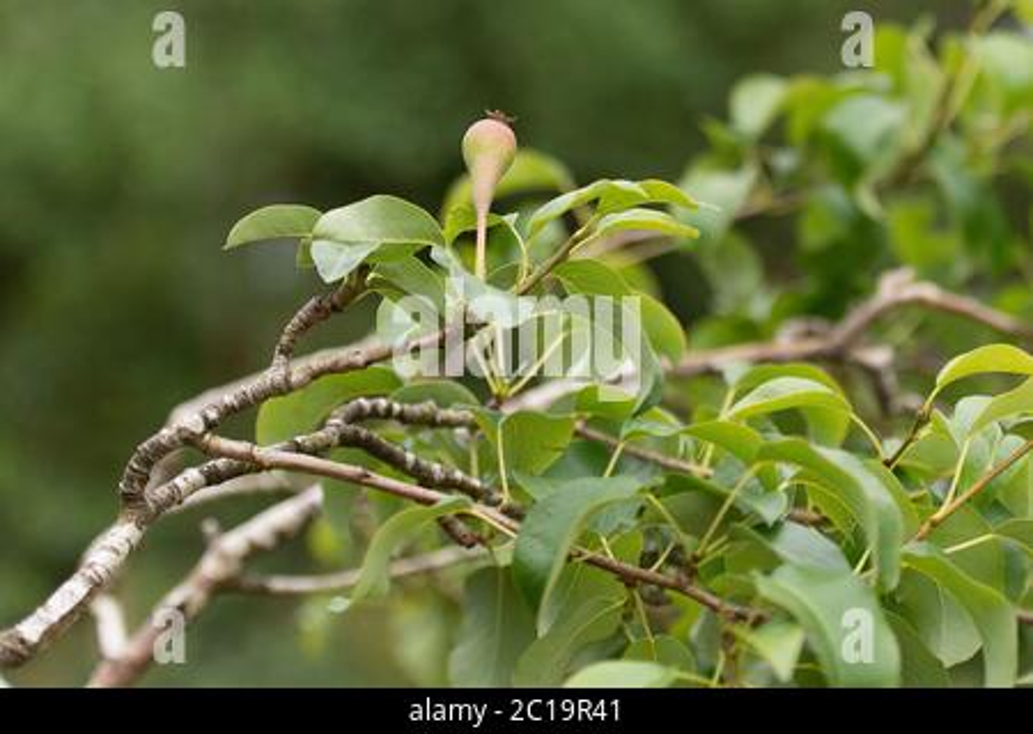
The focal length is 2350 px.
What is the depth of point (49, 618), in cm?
78.5
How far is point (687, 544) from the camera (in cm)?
84.8
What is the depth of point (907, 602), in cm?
85.9
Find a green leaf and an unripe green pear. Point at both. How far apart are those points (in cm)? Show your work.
Green leaf: pixel (558, 533), depth ≈ 80.7 cm
Unripe green pear: pixel (487, 170), depth ≈ 86.0 cm
Difference in the image plane ≈ 13.1 cm
Depth difference = 86.0 - 80.7 = 5.3 cm
Distance = sqrt(difference in the image plane^2 + depth difference^2) = sqrt(13.1^2 + 5.3^2) = 14.1 cm
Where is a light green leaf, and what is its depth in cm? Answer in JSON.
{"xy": [609, 200], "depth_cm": 84.6}
